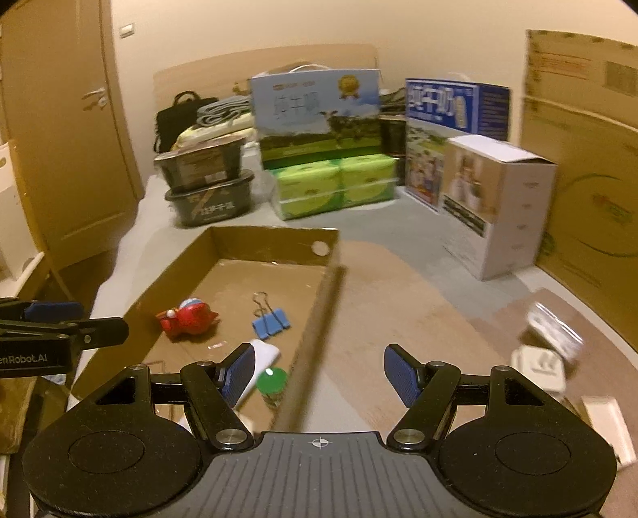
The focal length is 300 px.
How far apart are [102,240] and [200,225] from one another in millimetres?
1496

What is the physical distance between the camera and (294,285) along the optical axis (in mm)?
418

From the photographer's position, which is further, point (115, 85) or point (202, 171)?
point (115, 85)

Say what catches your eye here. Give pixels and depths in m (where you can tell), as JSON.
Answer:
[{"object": "shallow cardboard tray", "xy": [320, 316]}, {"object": "green-capped bottle", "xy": [272, 381], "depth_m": 0.251}, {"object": "white tube", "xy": [262, 363]}, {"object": "door", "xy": [57, 130]}, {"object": "blue binder clip", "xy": [271, 321], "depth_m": 0.344}]

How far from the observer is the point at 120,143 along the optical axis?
1.361m

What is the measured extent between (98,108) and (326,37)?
136.5 cm

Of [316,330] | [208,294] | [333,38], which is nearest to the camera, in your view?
[316,330]

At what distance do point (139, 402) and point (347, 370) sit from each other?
260 mm

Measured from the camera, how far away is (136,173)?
4.876ft

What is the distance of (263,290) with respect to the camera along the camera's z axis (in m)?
0.416

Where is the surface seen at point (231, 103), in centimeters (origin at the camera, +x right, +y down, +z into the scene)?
(-36.5, -65.9, 111.6)

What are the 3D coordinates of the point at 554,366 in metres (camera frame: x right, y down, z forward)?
(0.243, 0.106, 0.226)

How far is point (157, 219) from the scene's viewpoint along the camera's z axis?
27.83 inches

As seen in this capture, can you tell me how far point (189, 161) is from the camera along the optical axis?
0.554 m

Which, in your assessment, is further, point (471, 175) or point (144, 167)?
point (144, 167)

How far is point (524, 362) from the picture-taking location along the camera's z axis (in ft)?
0.789

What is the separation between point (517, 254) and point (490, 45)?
42.14 inches

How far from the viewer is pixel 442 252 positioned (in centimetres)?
46.6
